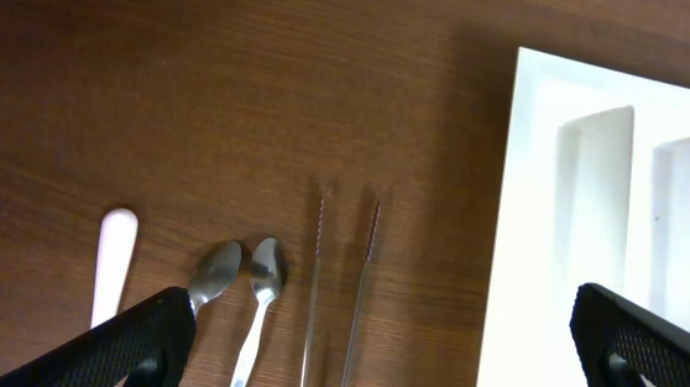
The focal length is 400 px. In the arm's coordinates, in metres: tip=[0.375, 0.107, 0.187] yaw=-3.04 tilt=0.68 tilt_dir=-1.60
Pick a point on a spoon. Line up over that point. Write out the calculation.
Spoon: at (213, 280)
Where the gripper would land: (354, 272)
Gap right in the picture ≈ -0.093 m
Gap up in the picture ≈ -0.006 m
Picture right, in the arm's axes = (cos(yaw), sin(yaw)) = (cos(-3.04), sin(-3.04)) = (-0.995, -0.101)
Picture up, in the arm's axes = (-sin(yaw), cos(yaw)) = (0.101, -0.995)
Move = gap right * picture right + gap up * picture up = -0.093 * (-0.995, -0.101) + (-0.006) * (0.101, -0.995) = (0.092, 0.015) m
Target = tip + move = (0.375, 0.107) + (0.092, 0.015) = (0.467, 0.122) m
Length of the move = sqrt(0.092^2 + 0.015^2) = 0.093 m
Lined up before the move (within 0.02 m)? 0.093 >= 0.02, so no
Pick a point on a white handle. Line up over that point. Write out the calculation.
White handle: at (119, 224)
Where the gripper would land: (354, 272)
Gap right in the picture ≈ -0.161 m
Gap up in the picture ≈ 0.030 m
Picture right, in the arm's axes = (cos(yaw), sin(yaw)) = (cos(-3.04), sin(-3.04)) = (-0.995, -0.101)
Picture up, in the arm's axes = (-sin(yaw), cos(yaw)) = (0.101, -0.995)
Move = gap right * picture right + gap up * picture up = -0.161 * (-0.995, -0.101) + 0.030 * (0.101, -0.995) = (0.163, -0.014) m
Target = tip + move = (0.375, 0.107) + (0.163, -0.014) = (0.538, 0.093) m
Length of the move = sqrt(0.163^2 + (-0.014)^2) = 0.164 m
Lined up before the move (within 0.02 m)? 0.164 >= 0.02, so no
